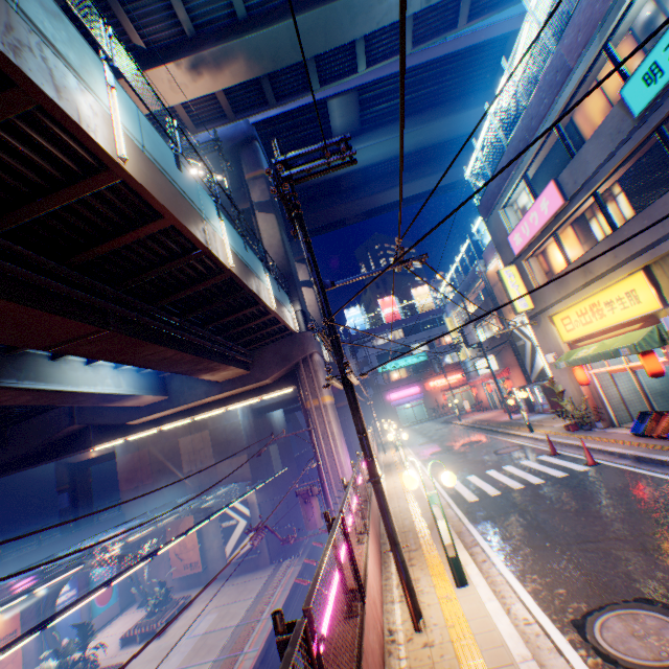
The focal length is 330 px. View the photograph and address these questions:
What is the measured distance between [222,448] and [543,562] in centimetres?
2811

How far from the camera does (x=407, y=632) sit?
543 centimetres

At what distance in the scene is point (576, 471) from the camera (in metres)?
10.9

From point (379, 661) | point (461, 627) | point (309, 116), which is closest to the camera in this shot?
point (379, 661)

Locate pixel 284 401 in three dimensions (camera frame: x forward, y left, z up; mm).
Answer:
(35469, 5265, -7149)

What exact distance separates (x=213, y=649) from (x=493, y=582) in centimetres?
1909

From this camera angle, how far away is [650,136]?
9000 millimetres

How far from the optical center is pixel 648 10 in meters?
8.60

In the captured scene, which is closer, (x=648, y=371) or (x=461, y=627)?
(x=461, y=627)

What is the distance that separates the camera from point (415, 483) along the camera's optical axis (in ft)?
21.0

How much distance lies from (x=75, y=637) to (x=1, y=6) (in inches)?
1314

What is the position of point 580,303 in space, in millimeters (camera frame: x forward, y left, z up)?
(13656, -10050, 1259)

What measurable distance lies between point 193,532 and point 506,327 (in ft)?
100

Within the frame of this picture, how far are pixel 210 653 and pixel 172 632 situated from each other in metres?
5.35

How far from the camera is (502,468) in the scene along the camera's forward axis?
45.1ft

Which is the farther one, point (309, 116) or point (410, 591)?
point (309, 116)

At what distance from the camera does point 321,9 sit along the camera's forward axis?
16.9 meters

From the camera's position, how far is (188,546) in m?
27.9

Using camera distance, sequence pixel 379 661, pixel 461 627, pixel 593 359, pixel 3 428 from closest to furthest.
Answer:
pixel 379 661 < pixel 461 627 < pixel 593 359 < pixel 3 428

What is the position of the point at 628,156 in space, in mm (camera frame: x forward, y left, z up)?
(9766, -8591, 5203)

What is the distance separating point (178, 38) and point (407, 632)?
25.6 meters

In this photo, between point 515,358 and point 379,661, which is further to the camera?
point 515,358

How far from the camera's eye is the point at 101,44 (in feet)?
22.7
